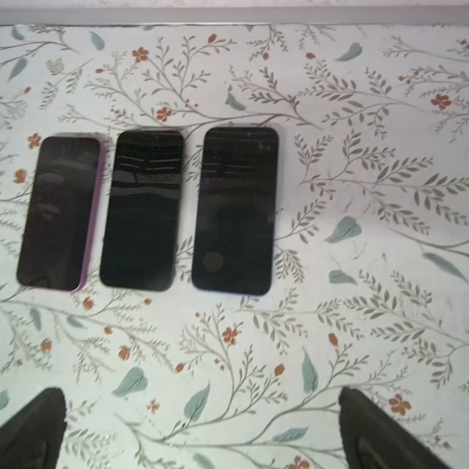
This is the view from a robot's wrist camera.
Input: Is a small rightward camera yaw a good way to centre the pink-edged phone at (57, 240)?
Output: No.
Input: To crop the black phone at (144, 194) out of this picture while leaving the pink-edged phone at (57, 240) in, which edge, right or left, should the crop come from?
Output: Right.
Input: If the robot kept only the right half of the image, would the black phone at (144, 194) still be visible?
Output: No.
